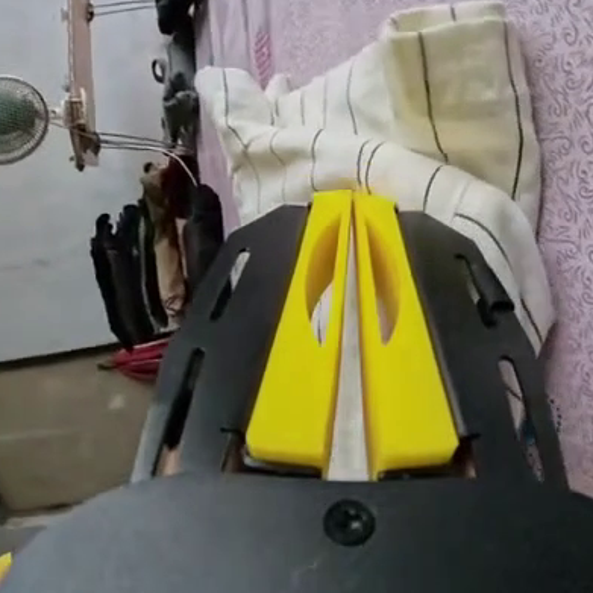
(1) I'd like the distance from the camera to the surface at (184, 291). Measure in centimeters.
Solution: Approx. 144.0cm.
(2) Depth to the surface at (193, 40), please. Measure in centimeters.
Solution: Approx. 97.6cm.
(3) Which object, the surface at (5, 399) or the surface at (199, 147), has more distance to the camera?
Solution: The surface at (5, 399).
(4) Depth of the surface at (555, 29) from the viewer? Measure in centimeters.
Solution: Approx. 11.0cm.
(5) How far is the surface at (496, 414) from me, looking through this camera? Measure in centimeters.
Solution: Approx. 6.6cm.
(6) What's the length of the vector from the surface at (184, 291) to the surface at (199, 147)? Measure in centimeters.
Solution: Approx. 52.5cm.
(7) From this vantage point, how far off is the surface at (545, 119)? Measure in centimeters.
Solution: Approx. 12.9cm.
